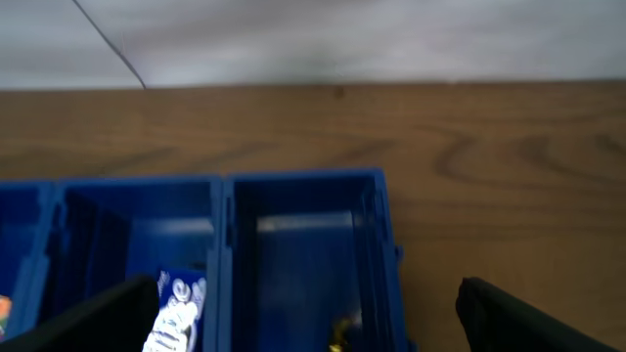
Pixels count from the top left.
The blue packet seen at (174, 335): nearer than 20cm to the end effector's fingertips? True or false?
true

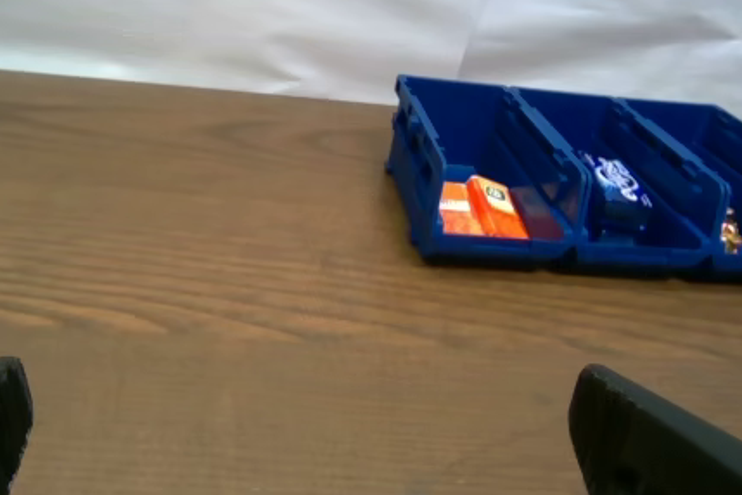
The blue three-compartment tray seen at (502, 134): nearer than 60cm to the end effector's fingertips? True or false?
true

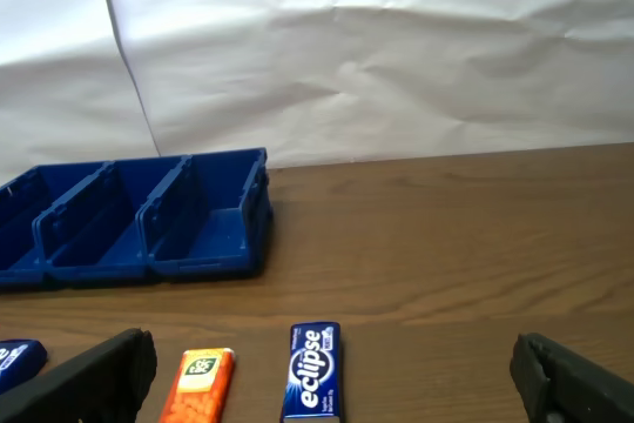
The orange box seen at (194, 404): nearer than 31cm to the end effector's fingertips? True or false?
true

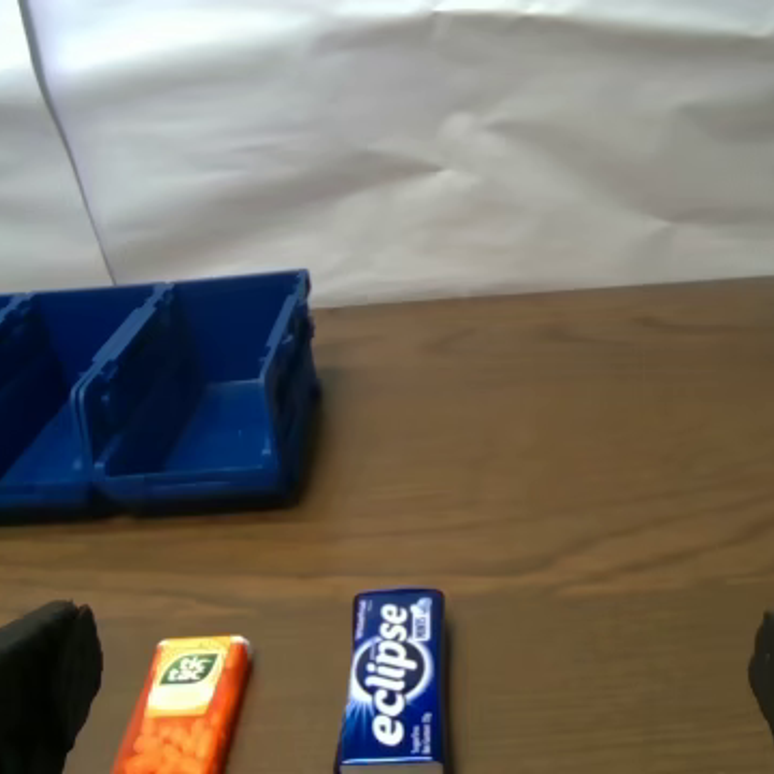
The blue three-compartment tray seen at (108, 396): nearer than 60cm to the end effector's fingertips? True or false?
true

